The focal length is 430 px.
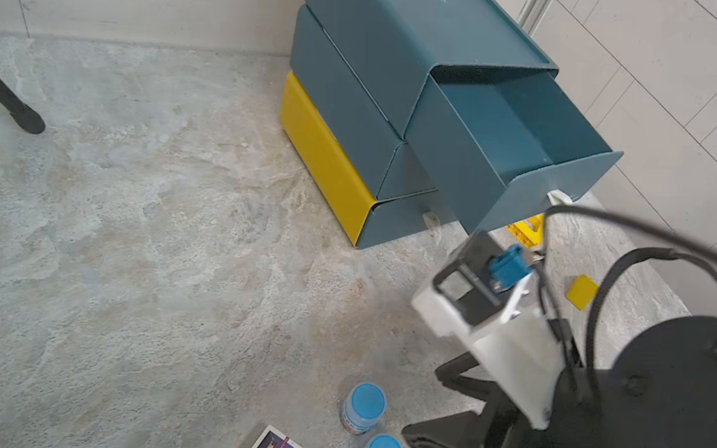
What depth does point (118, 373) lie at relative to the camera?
1.149ft

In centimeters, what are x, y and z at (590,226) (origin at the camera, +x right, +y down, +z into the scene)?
(38.4, 0.3, 65.3)

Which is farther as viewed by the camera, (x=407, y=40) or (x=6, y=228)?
(x=6, y=228)

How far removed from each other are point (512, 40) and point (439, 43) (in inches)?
5.07

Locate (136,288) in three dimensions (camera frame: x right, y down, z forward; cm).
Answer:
(-17.5, 5.1, 39.3)

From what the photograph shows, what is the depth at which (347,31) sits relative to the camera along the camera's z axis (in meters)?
0.420

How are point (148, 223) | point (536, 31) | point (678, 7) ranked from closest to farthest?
point (148, 223), point (678, 7), point (536, 31)

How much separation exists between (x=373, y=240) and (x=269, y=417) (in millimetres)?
199

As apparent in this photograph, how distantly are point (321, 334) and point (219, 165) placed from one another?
0.208 meters

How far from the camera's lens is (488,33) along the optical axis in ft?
1.409

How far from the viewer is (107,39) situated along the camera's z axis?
570mm

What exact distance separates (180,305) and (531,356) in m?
0.301

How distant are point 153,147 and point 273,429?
296 mm

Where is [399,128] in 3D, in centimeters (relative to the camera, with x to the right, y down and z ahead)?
(4.0, -8.0, 39.9)

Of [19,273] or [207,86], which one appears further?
[207,86]

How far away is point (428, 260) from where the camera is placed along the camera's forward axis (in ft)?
1.637

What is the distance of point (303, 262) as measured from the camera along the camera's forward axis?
0.453 metres

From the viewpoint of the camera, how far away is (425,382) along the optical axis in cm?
40.6

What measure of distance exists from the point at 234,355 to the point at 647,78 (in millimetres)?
732

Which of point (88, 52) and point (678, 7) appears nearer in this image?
point (88, 52)

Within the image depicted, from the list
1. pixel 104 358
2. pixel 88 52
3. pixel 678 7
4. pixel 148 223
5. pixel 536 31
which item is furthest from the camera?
pixel 536 31

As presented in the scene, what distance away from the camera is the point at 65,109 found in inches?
19.24

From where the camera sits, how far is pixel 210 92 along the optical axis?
0.566 m
